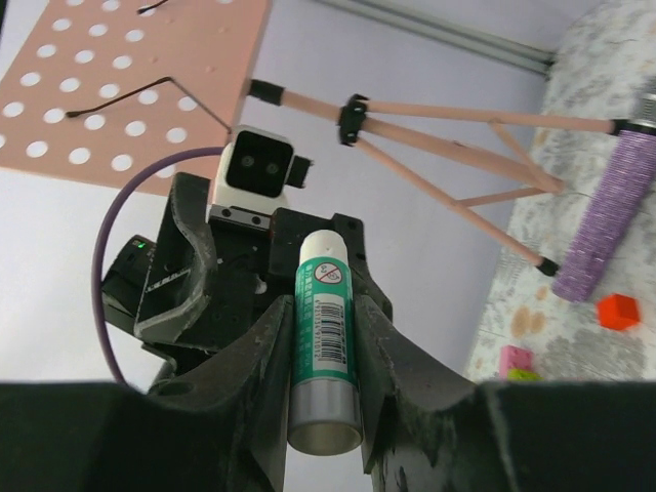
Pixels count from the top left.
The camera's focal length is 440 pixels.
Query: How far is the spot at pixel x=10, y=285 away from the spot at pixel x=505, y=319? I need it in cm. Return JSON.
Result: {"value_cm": 83.8}
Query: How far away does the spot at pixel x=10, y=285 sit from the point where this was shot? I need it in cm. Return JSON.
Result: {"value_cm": 78.0}
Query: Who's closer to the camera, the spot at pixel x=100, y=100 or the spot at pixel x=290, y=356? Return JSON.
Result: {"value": "spot at pixel x=290, y=356"}
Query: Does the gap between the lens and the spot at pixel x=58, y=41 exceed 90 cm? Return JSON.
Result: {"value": false}
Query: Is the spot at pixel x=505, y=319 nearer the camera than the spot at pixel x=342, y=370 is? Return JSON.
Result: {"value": false}
